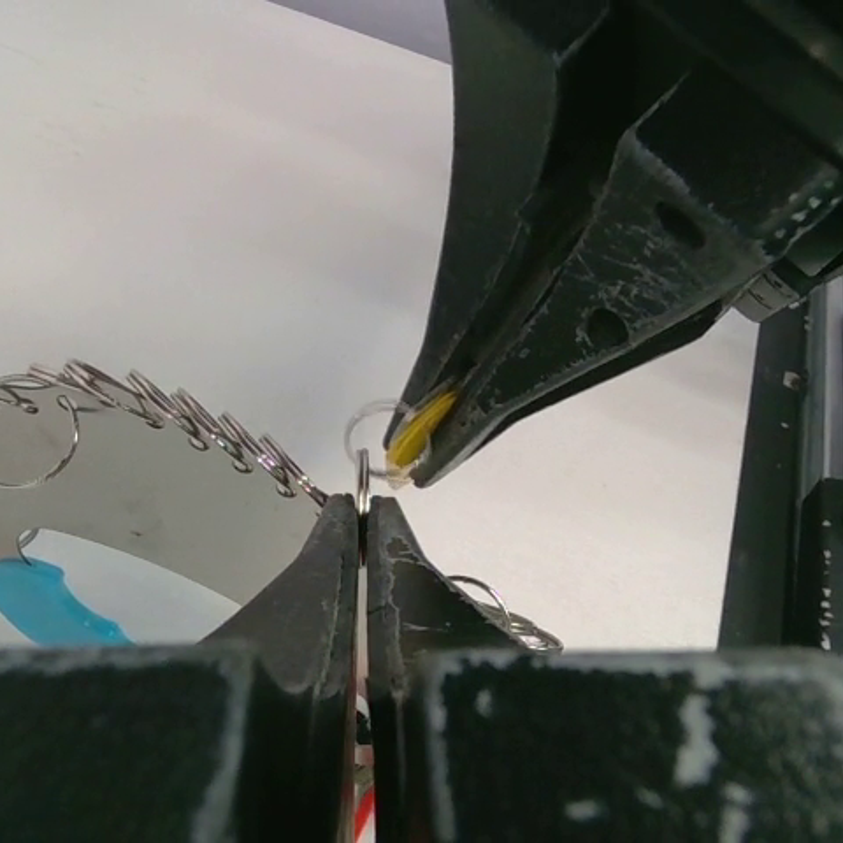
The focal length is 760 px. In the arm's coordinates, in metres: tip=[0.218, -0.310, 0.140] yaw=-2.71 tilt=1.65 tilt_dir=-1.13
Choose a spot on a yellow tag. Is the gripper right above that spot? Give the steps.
Yellow tag: at (408, 446)
Going straight down, the gripper lands at: (304, 761)
Offset right in the image ≈ 0.011 m
Offset up in the image ≈ 0.025 m
Image right, in the arm's axes = (cos(yaw), sin(yaw)) = (cos(-2.71), sin(-2.71)) = (-0.908, -0.418)
Image up, in the arm's axes = (-sin(yaw), cos(yaw)) = (0.418, -0.908)
Move = offset right * image right + offset up * image up = 0.011 * (-0.908, -0.418) + 0.025 * (0.418, -0.908) = (0.000, -0.027) m
New position = tip + move = (0.218, -0.310) + (0.000, -0.027) = (0.218, -0.337) m
Length of the move = sqrt(0.000^2 + (-0.027)^2) = 0.027 m
Lined up (within 0.02 m)? 0.027 >= 0.02, so no
